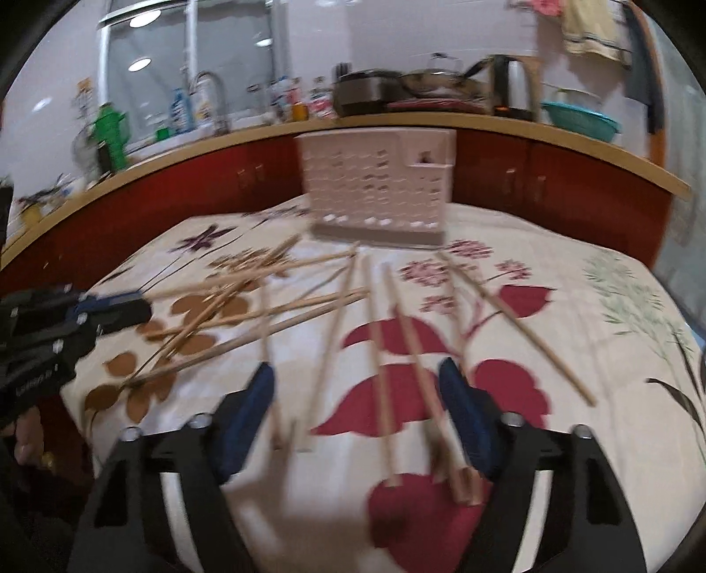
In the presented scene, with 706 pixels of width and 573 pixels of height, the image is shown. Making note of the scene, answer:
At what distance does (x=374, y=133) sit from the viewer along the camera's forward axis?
25.2cm

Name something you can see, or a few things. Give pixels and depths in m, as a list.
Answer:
- holder (375, 190): 0.295 m

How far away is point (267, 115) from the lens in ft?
3.60

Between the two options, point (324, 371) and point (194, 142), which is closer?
point (324, 371)

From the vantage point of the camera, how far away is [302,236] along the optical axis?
1.255 ft

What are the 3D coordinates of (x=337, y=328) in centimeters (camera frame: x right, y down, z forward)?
(-1.4, 2.5, 22.4)

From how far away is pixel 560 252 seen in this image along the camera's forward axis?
305 mm

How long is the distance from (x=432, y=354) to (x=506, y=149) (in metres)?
0.58

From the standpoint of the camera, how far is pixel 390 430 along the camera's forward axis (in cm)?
14.6

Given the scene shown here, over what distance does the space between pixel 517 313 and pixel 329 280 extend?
0.627 ft

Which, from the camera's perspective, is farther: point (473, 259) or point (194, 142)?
point (194, 142)

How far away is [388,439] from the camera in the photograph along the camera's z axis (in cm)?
14.1

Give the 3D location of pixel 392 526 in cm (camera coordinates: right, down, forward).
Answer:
(1.9, 11.4, 9.9)

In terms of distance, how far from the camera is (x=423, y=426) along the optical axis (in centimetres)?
14.6

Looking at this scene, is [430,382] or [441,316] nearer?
[430,382]

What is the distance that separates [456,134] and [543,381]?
2.144ft

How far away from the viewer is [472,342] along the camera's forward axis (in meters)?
0.20

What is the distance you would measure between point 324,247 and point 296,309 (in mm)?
125
